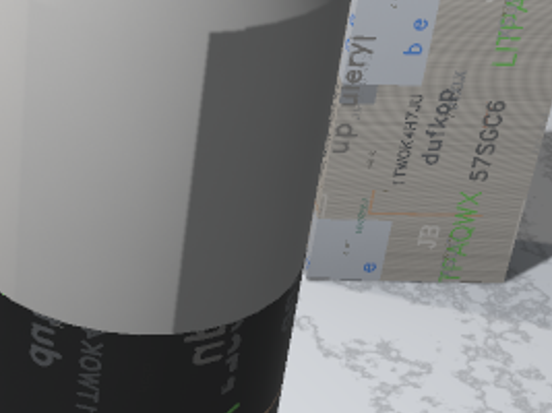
range to the spot at pixel (424,139): 0.594 m
measured depth of the box located at (451,44): 0.571 m
depth diff the spot at pixel (335,137) - the spot at pixel (98,347): 0.252 m
range to the spot at pixel (528,1): 0.566 m
measured depth of the spot at pixel (350,166): 0.595 m
